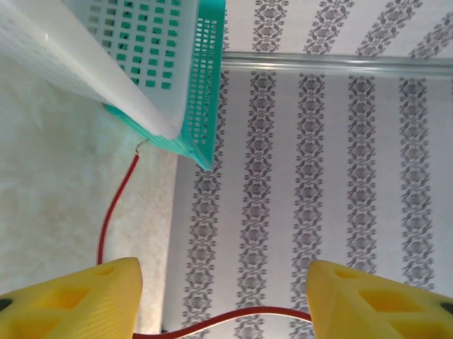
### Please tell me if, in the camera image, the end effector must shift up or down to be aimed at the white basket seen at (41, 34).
up

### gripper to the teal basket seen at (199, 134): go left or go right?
left

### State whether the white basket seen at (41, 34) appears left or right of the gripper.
left

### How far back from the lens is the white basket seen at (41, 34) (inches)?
3.2 inches

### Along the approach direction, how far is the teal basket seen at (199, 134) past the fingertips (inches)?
16.6 inches

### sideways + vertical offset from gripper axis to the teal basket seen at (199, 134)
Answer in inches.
1.8 inches left and 3.6 inches down

